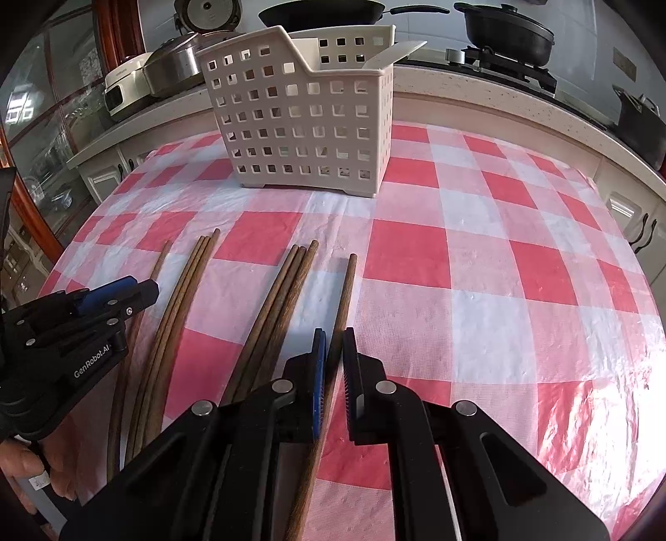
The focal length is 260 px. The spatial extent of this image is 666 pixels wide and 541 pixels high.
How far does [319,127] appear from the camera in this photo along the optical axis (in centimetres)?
16.8

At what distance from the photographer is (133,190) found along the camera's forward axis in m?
0.294

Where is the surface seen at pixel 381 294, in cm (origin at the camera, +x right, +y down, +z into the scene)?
(2.7, 1.1, 14.8)

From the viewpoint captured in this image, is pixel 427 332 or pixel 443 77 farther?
pixel 443 77

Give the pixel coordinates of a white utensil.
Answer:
(396, 52)

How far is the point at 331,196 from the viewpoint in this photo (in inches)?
8.35

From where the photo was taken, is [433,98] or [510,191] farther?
[433,98]

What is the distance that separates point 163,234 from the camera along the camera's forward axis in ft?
0.680

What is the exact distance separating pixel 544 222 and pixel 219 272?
0.933 ft

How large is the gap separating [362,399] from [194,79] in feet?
2.710

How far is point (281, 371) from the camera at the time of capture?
123 millimetres

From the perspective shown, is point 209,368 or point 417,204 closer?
point 209,368

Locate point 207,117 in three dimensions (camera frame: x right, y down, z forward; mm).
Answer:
(-240, -298, 376)

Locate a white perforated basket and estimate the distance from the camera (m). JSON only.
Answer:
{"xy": [300, 125], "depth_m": 0.170}

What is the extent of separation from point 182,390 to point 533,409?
19.4 cm

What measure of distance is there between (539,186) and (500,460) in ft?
1.012

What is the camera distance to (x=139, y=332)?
0.464 ft

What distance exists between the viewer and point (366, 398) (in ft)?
0.245

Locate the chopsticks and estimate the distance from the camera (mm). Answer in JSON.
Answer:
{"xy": [345, 294], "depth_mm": 147}

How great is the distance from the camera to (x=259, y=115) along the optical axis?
0.170m
